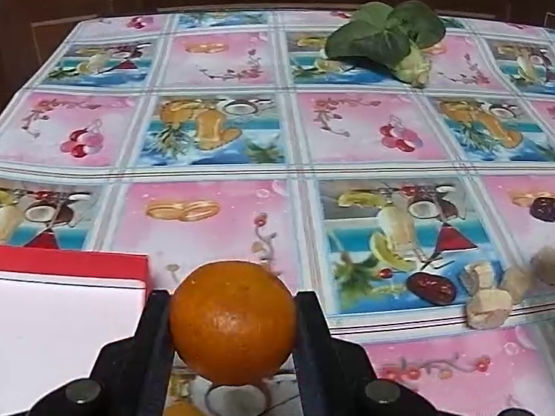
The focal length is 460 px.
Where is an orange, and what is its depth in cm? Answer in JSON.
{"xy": [232, 322], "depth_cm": 9.9}
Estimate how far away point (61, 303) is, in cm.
25.9
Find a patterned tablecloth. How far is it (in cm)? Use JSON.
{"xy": [231, 135], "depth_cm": 41.2}
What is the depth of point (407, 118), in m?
0.43
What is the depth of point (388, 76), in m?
0.51
